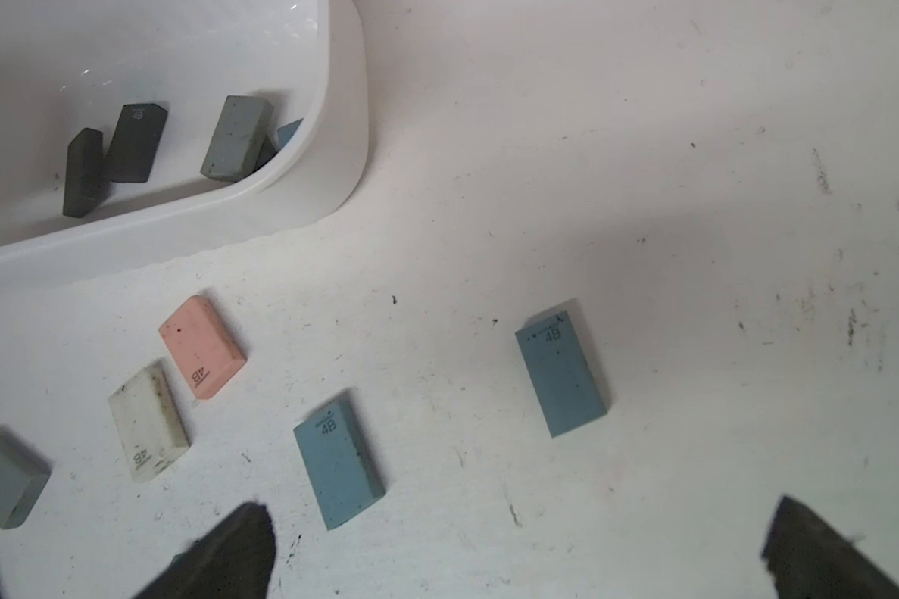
Prompt: Image-space vertical direction of the black eraser at (x=143, y=118) relative to the grey eraser at (x=1, y=478): up or down?
Response: Up

Prompt: Relative position in the image: is the blue-grey rectangular rubber eraser at (x=567, y=392) right or left of the black eraser at (x=143, y=118)?
Response: Right

Prompt: The grey eraser at (x=1, y=478) is the destination. Which way should the blue-grey rectangular rubber eraser at (x=567, y=392) be pushed: left or right?
Response: Left

Prompt: With the blue-grey rectangular rubber eraser at (x=567, y=392) as the fixed target, is the black eraser at (x=143, y=118) moved down or up in the image?
Response: Down

